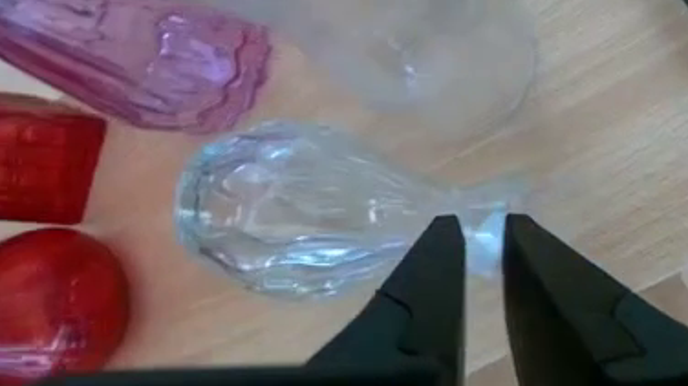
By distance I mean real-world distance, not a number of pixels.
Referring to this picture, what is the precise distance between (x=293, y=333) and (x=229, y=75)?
10.5cm

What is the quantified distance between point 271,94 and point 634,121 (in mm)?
143

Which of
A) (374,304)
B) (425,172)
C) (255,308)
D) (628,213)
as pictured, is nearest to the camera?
(374,304)

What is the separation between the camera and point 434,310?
70 millimetres

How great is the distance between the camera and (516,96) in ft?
0.673

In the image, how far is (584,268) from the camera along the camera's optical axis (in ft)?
0.259

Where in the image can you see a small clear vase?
[299,209]

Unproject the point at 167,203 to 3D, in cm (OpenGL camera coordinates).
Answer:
(-7.7, -0.4, -27.6)

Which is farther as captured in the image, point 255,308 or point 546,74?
point 255,308

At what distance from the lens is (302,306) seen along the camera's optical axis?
0.242 meters

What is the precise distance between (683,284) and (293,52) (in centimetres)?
23.6

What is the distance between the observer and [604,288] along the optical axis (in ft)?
0.239

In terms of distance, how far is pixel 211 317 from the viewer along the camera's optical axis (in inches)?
10.33

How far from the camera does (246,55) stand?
239mm

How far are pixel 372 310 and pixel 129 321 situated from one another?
0.233 meters

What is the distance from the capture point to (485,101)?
8.27 inches

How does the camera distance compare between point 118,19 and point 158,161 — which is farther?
point 158,161

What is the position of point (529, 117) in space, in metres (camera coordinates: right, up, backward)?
(0.066, 0.027, -0.203)
